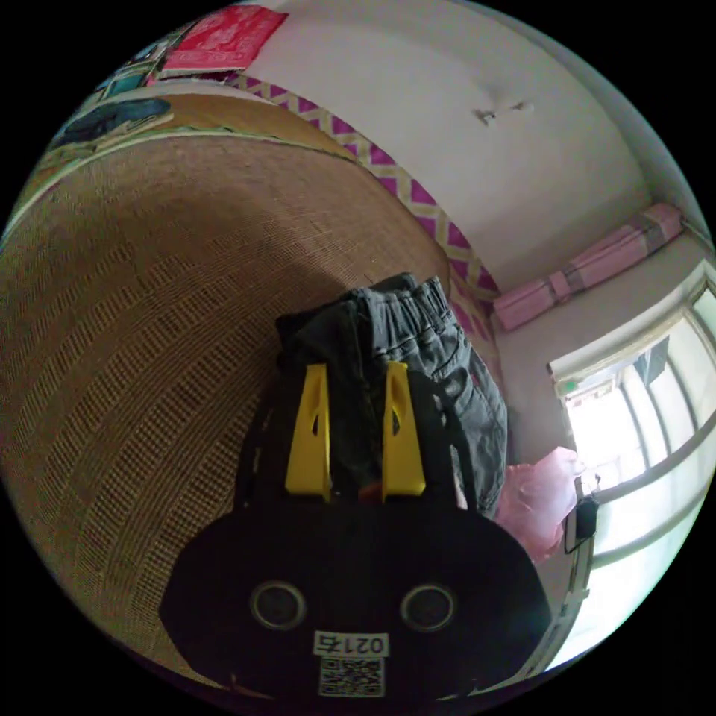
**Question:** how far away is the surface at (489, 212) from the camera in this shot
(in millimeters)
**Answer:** 1099 mm

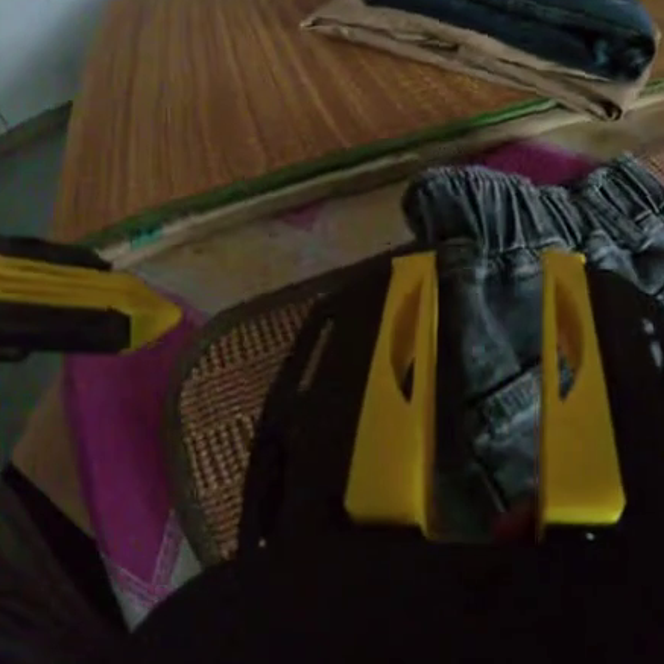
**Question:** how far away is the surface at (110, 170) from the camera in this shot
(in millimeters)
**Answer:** 464 mm

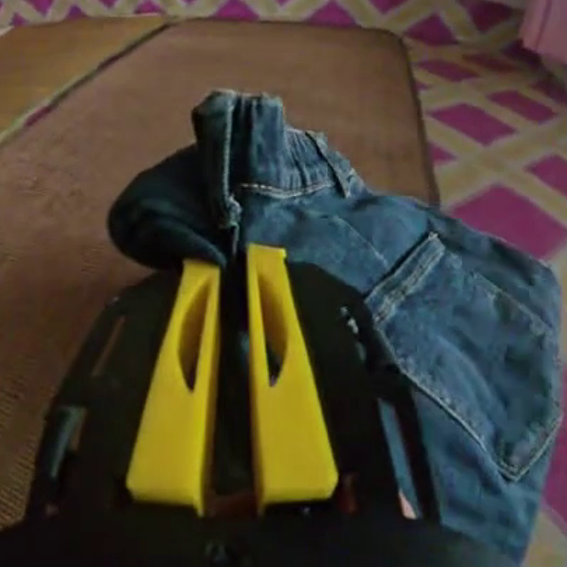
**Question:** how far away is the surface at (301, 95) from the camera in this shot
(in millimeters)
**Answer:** 893 mm

